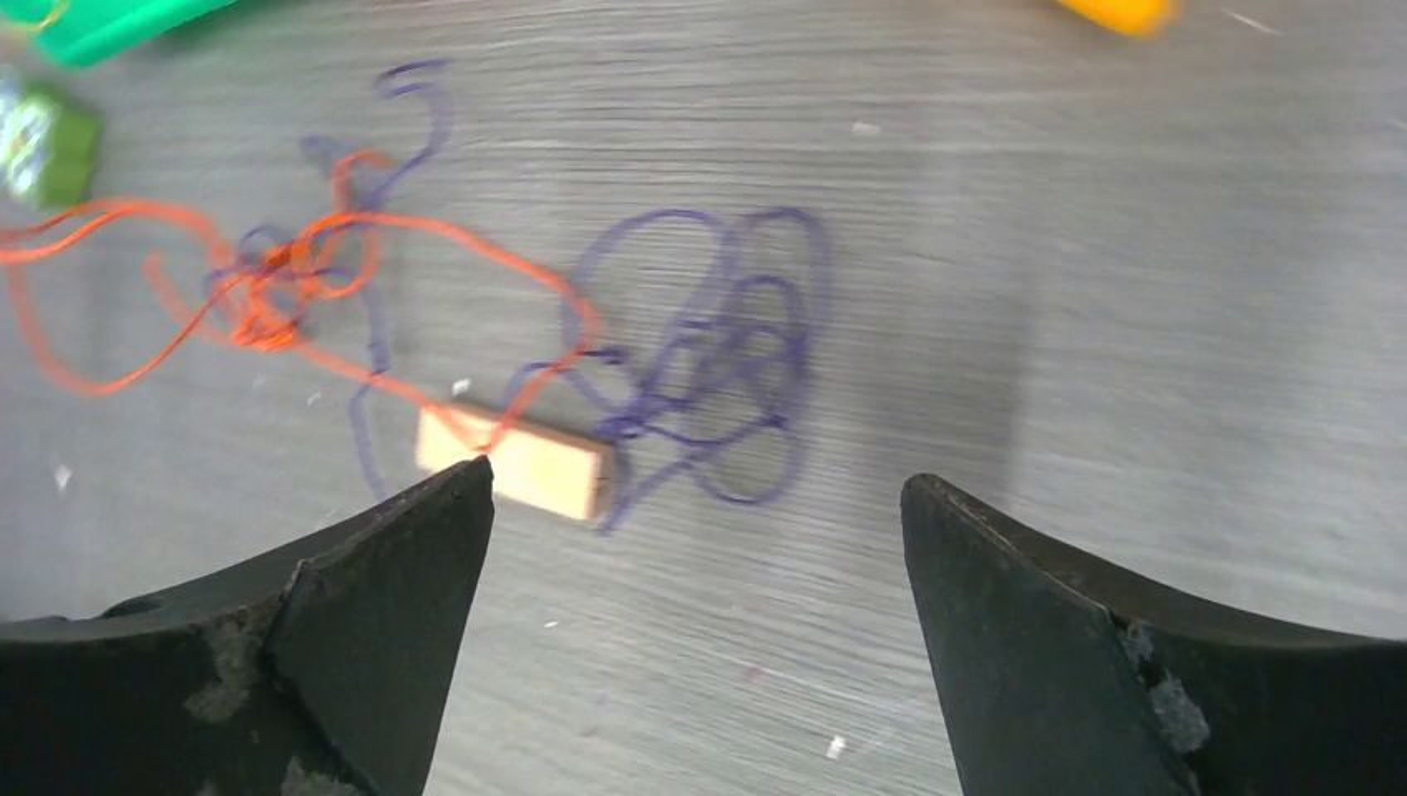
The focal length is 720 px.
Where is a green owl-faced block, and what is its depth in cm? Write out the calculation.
Location: (50, 131)
Endpoints: (50, 87), (50, 208)
Size in pixels = 208 - 87 = 121 px
Physical size ≈ 6.0 cm
Depth = focal length * physical size / size in pixels = 720 * 6.0 / 121 = 35.7 cm
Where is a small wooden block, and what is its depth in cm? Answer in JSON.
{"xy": [550, 463], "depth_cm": 24.8}
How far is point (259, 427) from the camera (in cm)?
32.3
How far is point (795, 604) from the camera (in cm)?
23.4
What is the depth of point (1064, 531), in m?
0.20
